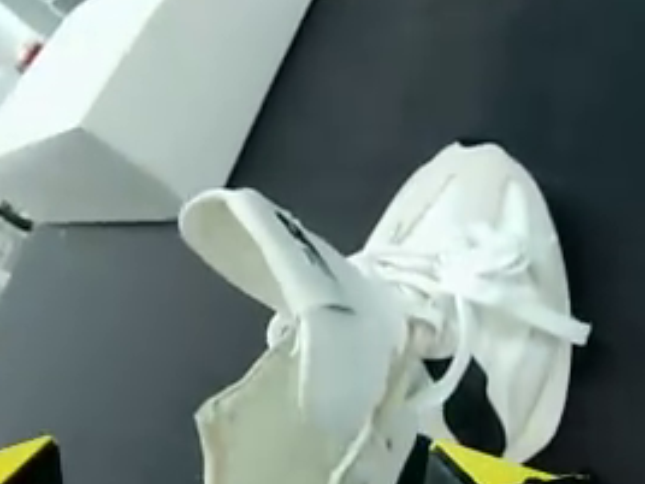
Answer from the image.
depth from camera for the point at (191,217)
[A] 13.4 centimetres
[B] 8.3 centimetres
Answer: A
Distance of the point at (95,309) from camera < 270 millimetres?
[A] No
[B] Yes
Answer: A
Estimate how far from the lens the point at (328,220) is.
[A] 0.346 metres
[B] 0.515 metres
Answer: A
